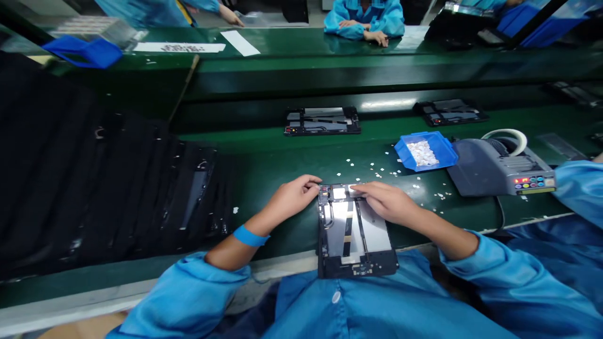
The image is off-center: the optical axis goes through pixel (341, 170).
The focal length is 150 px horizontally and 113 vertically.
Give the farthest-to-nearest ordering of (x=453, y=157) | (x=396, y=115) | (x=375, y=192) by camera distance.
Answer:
1. (x=396, y=115)
2. (x=453, y=157)
3. (x=375, y=192)

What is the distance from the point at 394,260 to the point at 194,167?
46.3 centimetres

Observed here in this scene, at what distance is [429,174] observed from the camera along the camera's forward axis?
442 millimetres

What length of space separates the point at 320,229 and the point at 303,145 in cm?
29.9

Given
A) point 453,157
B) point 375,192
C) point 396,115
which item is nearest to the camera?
point 375,192

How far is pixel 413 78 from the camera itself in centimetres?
77.7

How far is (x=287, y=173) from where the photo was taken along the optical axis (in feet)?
1.307

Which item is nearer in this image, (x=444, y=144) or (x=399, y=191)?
(x=399, y=191)

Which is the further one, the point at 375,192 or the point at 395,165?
the point at 395,165

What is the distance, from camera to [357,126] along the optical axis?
491 mm

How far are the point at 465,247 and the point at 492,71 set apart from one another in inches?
50.70

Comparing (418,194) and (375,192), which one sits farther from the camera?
(418,194)

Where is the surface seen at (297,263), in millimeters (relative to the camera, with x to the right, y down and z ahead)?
(-93, 265, 320)

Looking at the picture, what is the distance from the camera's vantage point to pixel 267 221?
26.1 cm

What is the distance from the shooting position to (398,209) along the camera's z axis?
25.8cm

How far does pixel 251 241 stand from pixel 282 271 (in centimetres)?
14.0

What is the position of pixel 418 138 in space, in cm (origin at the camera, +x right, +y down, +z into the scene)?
(25.3, -13.3, 48.4)

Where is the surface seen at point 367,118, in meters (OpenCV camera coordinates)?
(0.093, -0.238, 0.526)

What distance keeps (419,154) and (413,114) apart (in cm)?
22.0

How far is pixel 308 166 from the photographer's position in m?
0.416

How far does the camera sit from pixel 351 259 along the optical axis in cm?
30.4

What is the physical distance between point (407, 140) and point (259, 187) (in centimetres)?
44.9

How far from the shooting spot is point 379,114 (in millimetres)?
539
